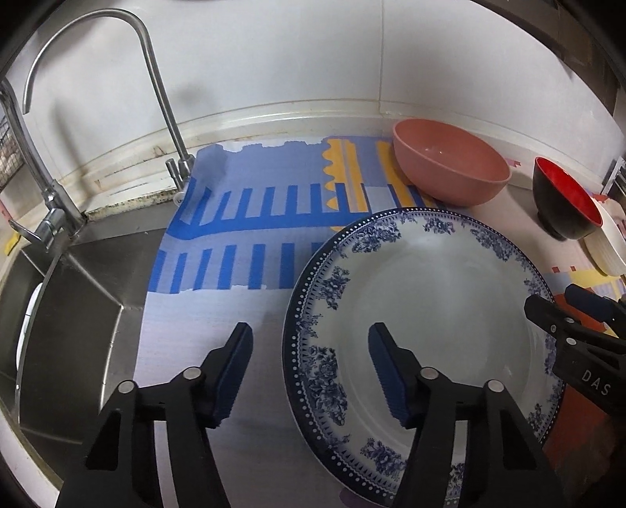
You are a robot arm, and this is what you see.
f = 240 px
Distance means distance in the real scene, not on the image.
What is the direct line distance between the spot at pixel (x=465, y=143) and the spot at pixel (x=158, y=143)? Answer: Looks like 388 millimetres.
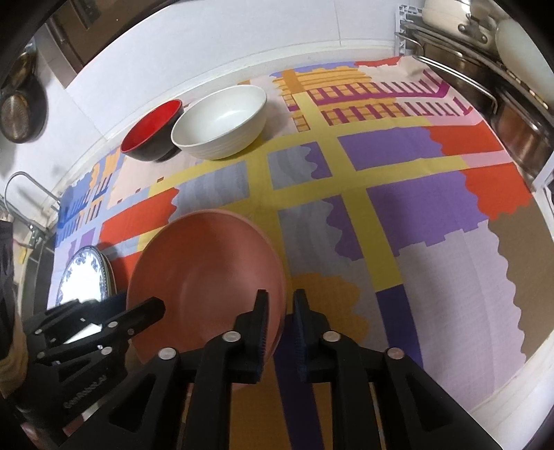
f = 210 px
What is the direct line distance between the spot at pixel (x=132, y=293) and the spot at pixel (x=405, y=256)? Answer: Looks like 221 millimetres.
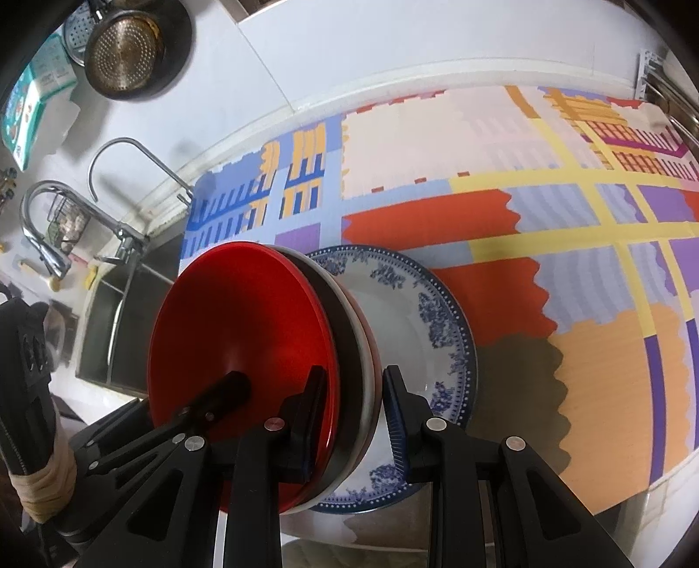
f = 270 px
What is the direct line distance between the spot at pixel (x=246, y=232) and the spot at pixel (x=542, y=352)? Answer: Looks like 356 millimetres.
